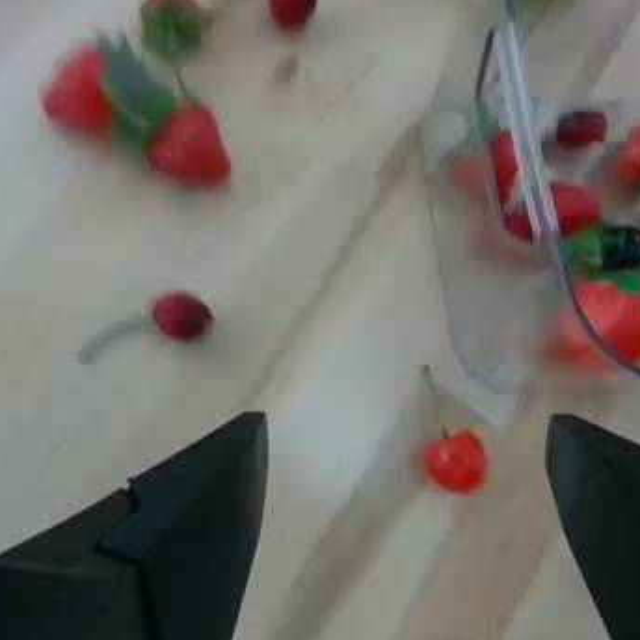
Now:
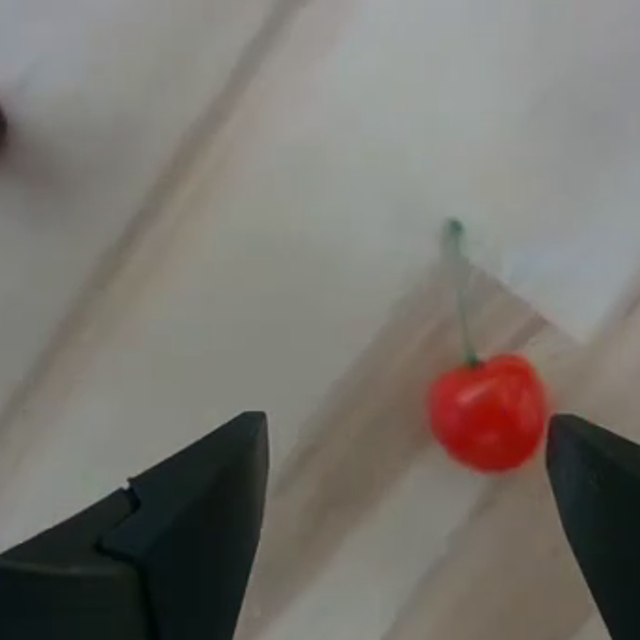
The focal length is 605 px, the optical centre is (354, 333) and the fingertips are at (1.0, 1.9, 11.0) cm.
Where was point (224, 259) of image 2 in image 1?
[314, 384]
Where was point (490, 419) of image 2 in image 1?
[459, 465]
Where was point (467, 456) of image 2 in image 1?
[448, 486]
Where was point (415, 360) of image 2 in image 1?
[414, 437]
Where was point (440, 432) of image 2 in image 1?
[432, 473]
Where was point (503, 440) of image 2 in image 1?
[466, 476]
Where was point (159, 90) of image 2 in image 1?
[283, 300]
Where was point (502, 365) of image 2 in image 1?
[463, 437]
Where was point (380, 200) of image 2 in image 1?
[388, 353]
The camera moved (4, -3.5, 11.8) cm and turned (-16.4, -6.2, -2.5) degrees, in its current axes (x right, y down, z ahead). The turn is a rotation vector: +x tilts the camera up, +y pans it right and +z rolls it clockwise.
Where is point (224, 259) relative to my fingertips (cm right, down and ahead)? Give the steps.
Match in image 1: (314, 384)
Lens distortion: small
With the camera's turn undone = (314, 384) rotated by (16.4, 6.2, 2.5) degrees = (381, 209)
Shift in x = 381 - 224 = 157 px
Pixels from centre = 381 - 354 = 27 px
Depth = (focal length · move right - pixels from centre · move ahead) / shift = (605 · 4 - 27 · 11.8) / 157 = (2420 - 318.6) / 157 = 2101.4 / 157 = 13.4 cm
Right of the camera = (x - centre x) · depth / focal length = (224 - 354) · 13.4 / 605 = -2.9 cm
Down from the camera = (y - centre y) · depth / focal length = (259 - 333) · 13.4 / 605 = -1.6 cm
From the fingertips = (right, down, depth) - fingertips = (-2.9, -1.6, 13.4) - (1.0, 1.9, 11.0) = (-3.9, -3.5, 2.4) cm
If I closed now, would that point be between the fingertips? no
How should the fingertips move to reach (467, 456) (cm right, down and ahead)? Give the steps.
Match in image 1: (448, 486)
Lens distortion: small
With the camera's turn undone = (448, 486) rotated by (16.4, 6.2, 2.5) degrees = (510, 316)
Shift in y = 316 - 456 = -140 px
Pixels from centre = 316 - 333 = -17 px
Depth = (focal length · move down - pixels from centre · move ahead) / shift = (605 · (-3.5) - (-17) · 11.8) / (-140) = (-2117.5 - (-200.6)) / (-140) = -1916.9 / (-140) = 13.7 cm
Right of the camera = (x - centre x) · depth / focal length = (467 - 354) · 13.7 / 605 = 2.6 cm
Down from the camera = (y - centre y) · depth / focal length = (456 - 333) · 13.7 / 605 = 2.8 cm
From the fingertips = (right, down, depth) - fingertips = (2.6, 2.8, 13.7) - (1.0, 1.9, 11.0) = (1.6, 0.9, 2.7) cm
If I closed now, would that point be between the fingertips? no
